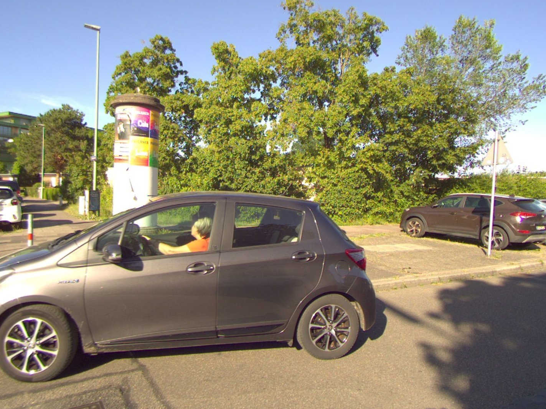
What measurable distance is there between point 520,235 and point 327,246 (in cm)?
1059

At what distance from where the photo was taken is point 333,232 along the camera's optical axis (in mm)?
3584

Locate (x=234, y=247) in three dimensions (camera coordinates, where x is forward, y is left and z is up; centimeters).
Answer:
(354, 37, -39)

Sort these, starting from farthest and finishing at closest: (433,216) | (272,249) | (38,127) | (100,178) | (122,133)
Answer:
(38,127), (100,178), (433,216), (122,133), (272,249)

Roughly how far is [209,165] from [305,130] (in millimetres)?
5567

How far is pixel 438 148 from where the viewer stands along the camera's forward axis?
18.0 meters

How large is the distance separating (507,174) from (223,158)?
17.0m

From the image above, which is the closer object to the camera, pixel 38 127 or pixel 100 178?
pixel 100 178

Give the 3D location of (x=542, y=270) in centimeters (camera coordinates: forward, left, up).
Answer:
(882, -582, -137)

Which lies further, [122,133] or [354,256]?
[122,133]

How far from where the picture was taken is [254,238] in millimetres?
3330

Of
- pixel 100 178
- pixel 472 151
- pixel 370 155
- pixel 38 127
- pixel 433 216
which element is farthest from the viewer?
pixel 38 127

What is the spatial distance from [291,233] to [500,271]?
19.8 feet

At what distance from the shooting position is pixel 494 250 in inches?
401

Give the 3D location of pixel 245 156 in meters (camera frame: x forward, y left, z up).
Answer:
(17.00, 1.27, 2.09)

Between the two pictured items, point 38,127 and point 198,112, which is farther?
point 38,127

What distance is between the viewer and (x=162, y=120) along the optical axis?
57.8 feet

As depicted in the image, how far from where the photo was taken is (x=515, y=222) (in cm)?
1177

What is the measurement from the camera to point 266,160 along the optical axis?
16.8 metres

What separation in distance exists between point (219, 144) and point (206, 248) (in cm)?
1346

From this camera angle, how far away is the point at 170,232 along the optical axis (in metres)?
3.63

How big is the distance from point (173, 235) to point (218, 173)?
1526 cm

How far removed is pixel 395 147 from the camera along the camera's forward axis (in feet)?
59.3
